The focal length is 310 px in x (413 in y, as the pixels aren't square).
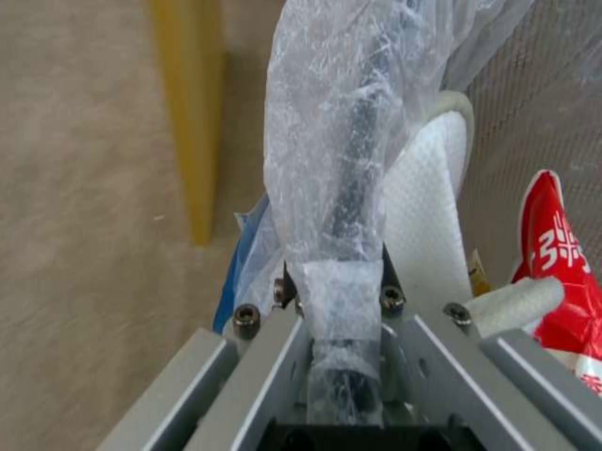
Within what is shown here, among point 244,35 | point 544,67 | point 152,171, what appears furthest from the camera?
point 244,35

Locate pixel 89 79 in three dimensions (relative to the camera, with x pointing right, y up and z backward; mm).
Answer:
(-403, 207, -583)

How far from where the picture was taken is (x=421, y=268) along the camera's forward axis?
159mm

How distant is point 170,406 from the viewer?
6.6 centimetres

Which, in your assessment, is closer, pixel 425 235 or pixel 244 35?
pixel 425 235

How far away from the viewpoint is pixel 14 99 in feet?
1.738

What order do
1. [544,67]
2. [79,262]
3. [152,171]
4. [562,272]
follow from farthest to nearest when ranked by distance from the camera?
[152,171] → [79,262] → [544,67] → [562,272]

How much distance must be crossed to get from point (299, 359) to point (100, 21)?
810mm

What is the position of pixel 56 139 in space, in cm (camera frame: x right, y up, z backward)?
(-40.9, 10.7, -51.1)

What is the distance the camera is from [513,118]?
0.198m

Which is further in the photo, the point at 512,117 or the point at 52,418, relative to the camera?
the point at 52,418

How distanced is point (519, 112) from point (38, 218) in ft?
1.911

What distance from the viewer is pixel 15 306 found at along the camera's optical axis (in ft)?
1.289

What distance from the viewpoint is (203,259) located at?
471mm

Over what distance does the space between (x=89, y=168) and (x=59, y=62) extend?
22.4 cm

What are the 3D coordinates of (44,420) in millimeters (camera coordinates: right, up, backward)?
(-295, -170, -352)

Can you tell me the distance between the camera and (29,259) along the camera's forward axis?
1.381ft

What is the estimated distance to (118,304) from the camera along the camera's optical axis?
16.53 inches

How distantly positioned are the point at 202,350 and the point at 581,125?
22.4 centimetres

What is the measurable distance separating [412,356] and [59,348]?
457mm

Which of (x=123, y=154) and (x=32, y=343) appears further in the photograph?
(x=123, y=154)

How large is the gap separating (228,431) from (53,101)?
67.3cm

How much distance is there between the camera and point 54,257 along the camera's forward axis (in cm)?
42.9
